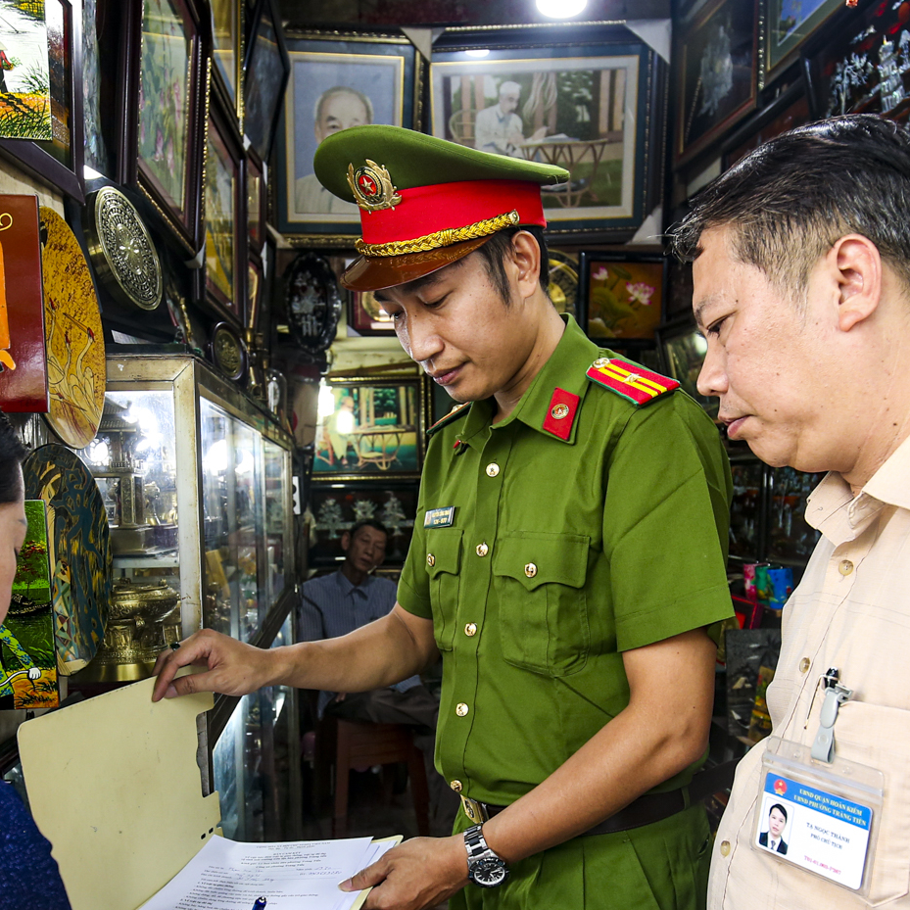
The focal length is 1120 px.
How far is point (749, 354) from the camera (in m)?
0.863
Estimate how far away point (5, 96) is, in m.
1.051
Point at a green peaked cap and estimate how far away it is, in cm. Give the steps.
Position in the image: (417, 161)
Edges: (313, 154), (570, 174)
Size in the image = sqrt((570 - 313)^2 + (174 - 154)^2) = 258 px
True size: about 29.3 cm
Distance from the camera = focal length * true size / size in the image = 1120 * 29.3 / 258 = 127.2 cm
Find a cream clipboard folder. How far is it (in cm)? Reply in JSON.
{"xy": [129, 803], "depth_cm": 111.0}
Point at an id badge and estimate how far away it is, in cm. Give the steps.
Position in the image: (820, 813)
Edges: (771, 749), (866, 878)
Size in the image = sqrt((866 - 771)^2 + (878 - 749)^2) = 160 px
True size: about 11.7 cm
Distance from the camera = focal length * true size / size in the image = 1120 * 11.7 / 160 = 81.9 cm
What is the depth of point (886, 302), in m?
0.809
